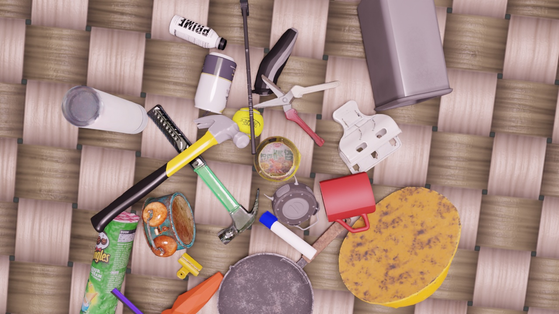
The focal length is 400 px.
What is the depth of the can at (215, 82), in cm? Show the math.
Edges: (222, 54), (207, 111)
Real size parallel to the image plane ≈ 12.0 cm
Size in the image = √((222 − 207)² + (111 − 54)²) = 59 px
Depth = focal length × real size / size in the image = 400 × 12.0 / 59 = 81.4 cm
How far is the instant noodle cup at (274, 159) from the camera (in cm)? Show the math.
Edges: (253, 159), (300, 159)
Real size parallel to the image plane ≈ 9.4 cm
Size in the image = 300 − 253 = 47 px
Depth = focal length × real size / size in the image = 400 × 9.4 / 47 = 80.0 cm
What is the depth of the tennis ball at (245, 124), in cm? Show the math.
Edges: (232, 119), (263, 119)
Real size parallel to the image plane ≈ 6.4 cm
Size in the image = 263 − 232 = 31 px
Depth = focal length × real size / size in the image = 400 × 6.4 / 31 = 82.6 cm
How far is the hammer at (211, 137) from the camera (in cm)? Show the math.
Edges: (91, 222), (243, 132)
Real size parallel to the image plane ≈ 33.6 cm
Size in the image = √((243 − 91)² + (222 − 132)²) = 177 px
Depth = focal length × real size / size in the image = 400 × 33.6 / 177 = 75.9 cm
